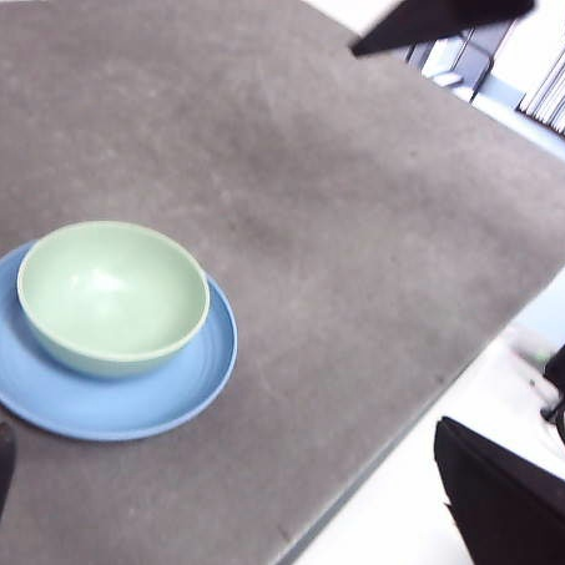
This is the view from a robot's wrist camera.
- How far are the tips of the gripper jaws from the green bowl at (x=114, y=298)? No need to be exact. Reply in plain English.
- About 357 mm from the green bowl.
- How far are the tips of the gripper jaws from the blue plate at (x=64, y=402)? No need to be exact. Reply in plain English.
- About 300 mm from the blue plate.
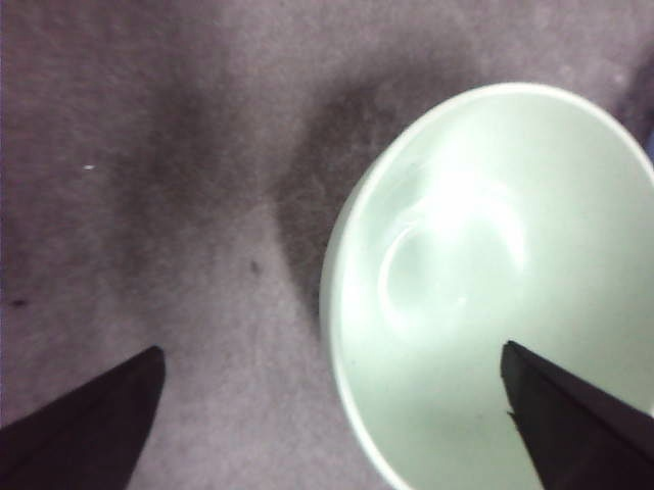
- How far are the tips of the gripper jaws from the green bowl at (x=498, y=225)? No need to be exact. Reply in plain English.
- About 111 mm from the green bowl.
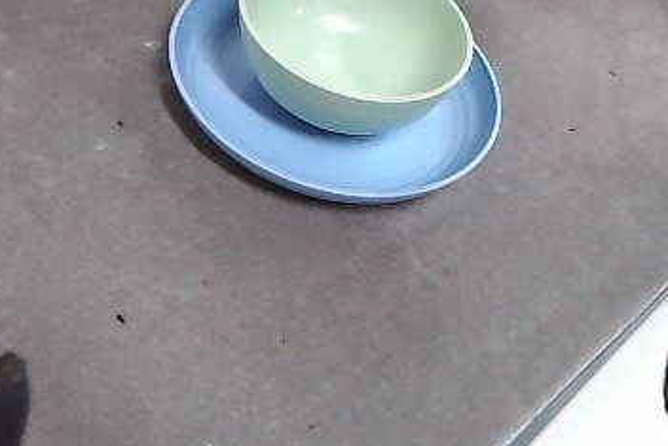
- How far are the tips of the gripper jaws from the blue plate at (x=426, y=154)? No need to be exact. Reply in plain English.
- About 380 mm from the blue plate.
